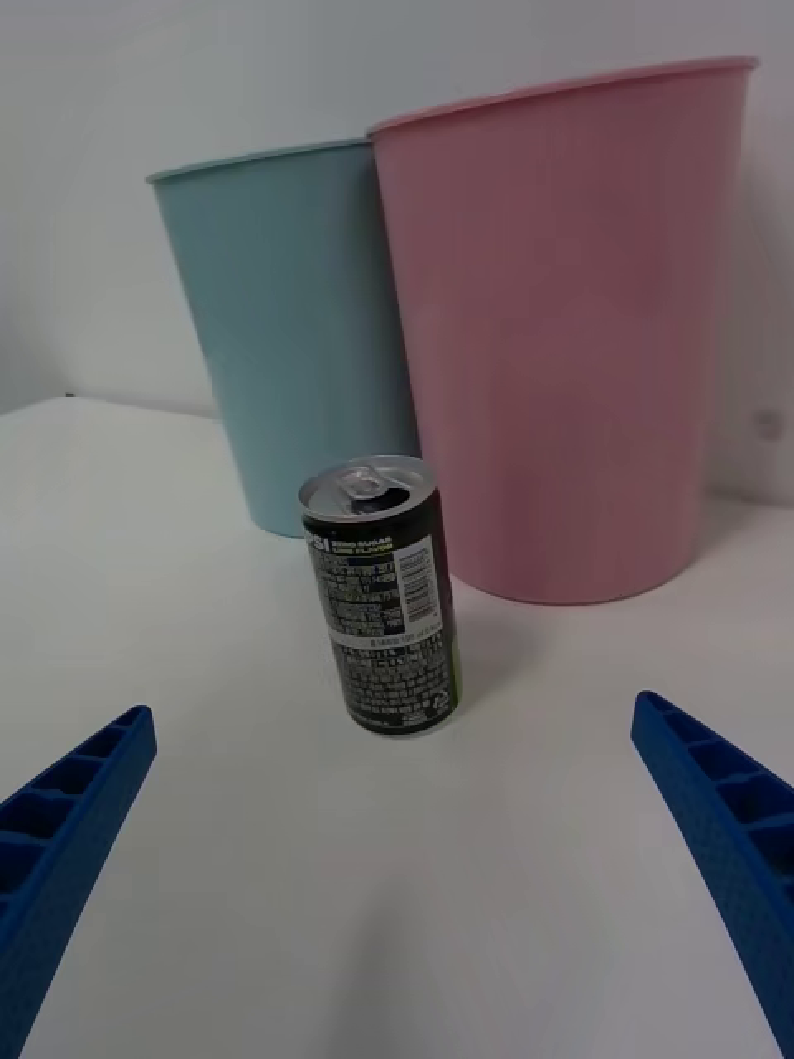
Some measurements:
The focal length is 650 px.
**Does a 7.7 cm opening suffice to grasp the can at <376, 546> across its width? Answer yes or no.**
yes

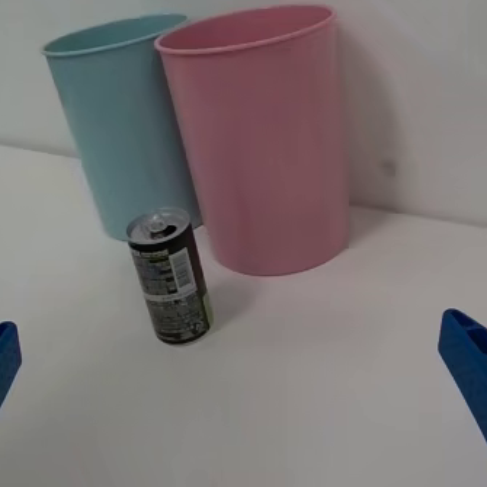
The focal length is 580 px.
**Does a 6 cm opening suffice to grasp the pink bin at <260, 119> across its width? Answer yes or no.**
no

